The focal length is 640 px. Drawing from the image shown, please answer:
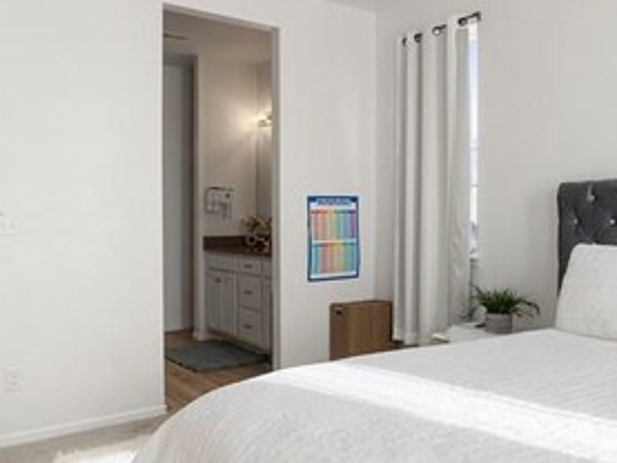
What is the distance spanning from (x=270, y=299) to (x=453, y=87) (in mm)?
2162

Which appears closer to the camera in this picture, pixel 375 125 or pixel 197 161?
pixel 375 125

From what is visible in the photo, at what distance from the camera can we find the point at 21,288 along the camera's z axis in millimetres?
3435

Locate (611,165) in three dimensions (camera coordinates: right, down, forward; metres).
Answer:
(1.48, -0.32, 2.94)

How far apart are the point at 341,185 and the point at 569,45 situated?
1.84m

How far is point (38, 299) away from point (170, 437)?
1.97 metres

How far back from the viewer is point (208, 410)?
1.73m

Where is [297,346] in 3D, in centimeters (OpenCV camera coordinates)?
(-5, 77, 433)

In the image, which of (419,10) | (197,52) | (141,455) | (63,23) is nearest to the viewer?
(141,455)

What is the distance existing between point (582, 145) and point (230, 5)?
228cm

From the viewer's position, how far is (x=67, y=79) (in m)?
3.52

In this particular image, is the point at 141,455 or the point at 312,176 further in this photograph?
the point at 312,176

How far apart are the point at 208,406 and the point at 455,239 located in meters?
2.38

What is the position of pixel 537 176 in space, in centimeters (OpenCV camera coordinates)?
(125, -30, 333)

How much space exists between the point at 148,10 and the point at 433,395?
2.92 metres

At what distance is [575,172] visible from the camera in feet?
10.2

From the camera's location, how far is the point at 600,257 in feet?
8.52

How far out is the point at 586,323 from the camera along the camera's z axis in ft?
8.20

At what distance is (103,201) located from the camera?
3.65m

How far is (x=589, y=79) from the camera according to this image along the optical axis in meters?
3.04

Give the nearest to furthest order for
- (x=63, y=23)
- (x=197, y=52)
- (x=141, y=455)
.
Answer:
(x=141, y=455), (x=63, y=23), (x=197, y=52)

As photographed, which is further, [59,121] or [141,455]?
[59,121]

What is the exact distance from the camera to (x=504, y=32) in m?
3.49
